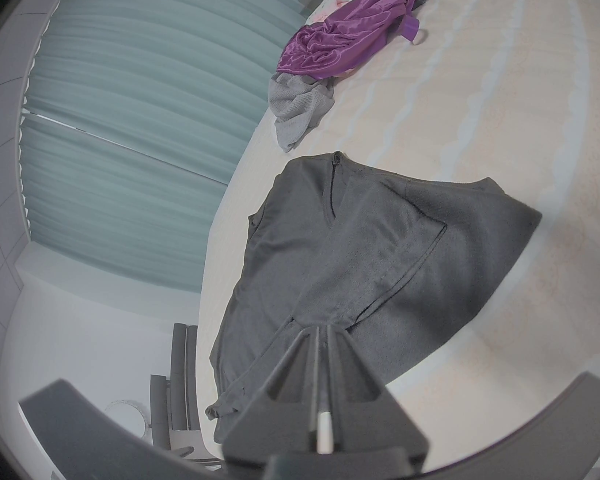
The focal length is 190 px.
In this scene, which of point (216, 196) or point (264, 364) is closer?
point (264, 364)

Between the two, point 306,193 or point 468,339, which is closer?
point 468,339

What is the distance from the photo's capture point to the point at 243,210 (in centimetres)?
57.1

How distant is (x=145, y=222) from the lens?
5.315 ft

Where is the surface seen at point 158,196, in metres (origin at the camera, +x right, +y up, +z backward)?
(-1.311, 0.384, -1.507)

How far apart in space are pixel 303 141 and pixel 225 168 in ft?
4.611

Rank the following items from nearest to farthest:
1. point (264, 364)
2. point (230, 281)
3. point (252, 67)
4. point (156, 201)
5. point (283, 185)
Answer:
point (264, 364), point (283, 185), point (230, 281), point (252, 67), point (156, 201)

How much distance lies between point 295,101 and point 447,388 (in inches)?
16.63

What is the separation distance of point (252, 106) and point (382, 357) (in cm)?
166.2

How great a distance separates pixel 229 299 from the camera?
424mm

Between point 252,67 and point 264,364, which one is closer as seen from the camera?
point 264,364

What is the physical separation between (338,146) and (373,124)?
0.061 m

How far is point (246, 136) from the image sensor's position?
4.596 ft

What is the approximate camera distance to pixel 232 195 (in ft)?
3.054

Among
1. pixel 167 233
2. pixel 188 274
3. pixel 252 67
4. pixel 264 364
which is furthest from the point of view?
pixel 188 274

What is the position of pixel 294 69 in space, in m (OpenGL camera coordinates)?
(-0.018, 0.322, -0.282)

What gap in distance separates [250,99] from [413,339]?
1.664m

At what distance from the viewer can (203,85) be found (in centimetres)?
106.3

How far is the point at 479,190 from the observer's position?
83mm

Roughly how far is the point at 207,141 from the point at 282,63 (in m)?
1.311

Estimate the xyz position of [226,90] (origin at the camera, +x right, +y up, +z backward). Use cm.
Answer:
(-58.0, 110.0, -113.7)

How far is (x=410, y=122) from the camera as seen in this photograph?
0.480 feet

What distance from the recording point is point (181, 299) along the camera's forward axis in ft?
7.450
